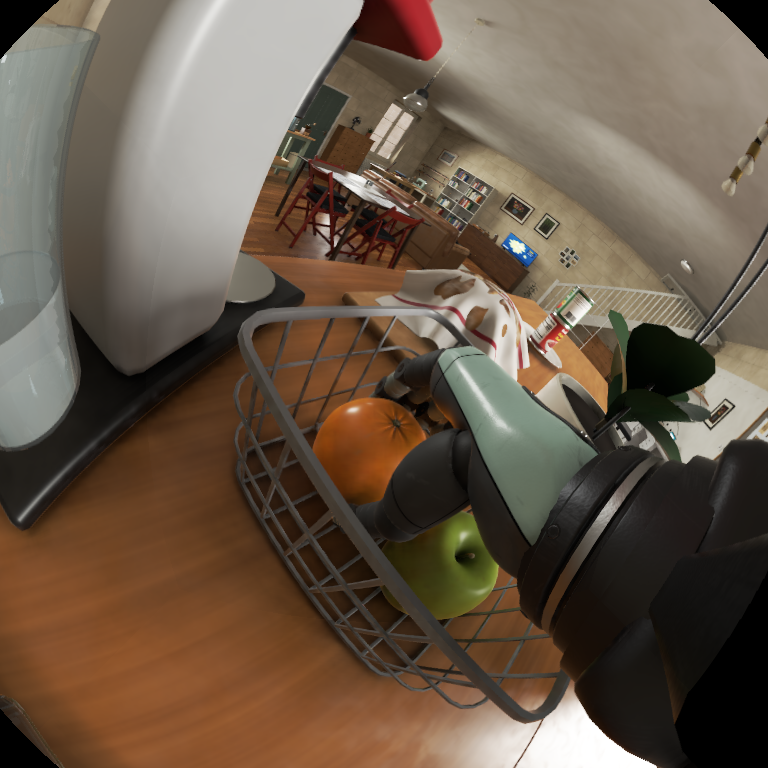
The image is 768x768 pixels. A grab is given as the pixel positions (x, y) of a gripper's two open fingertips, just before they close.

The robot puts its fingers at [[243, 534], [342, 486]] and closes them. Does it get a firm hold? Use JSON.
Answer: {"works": true}

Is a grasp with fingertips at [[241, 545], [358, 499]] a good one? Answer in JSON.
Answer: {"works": true}

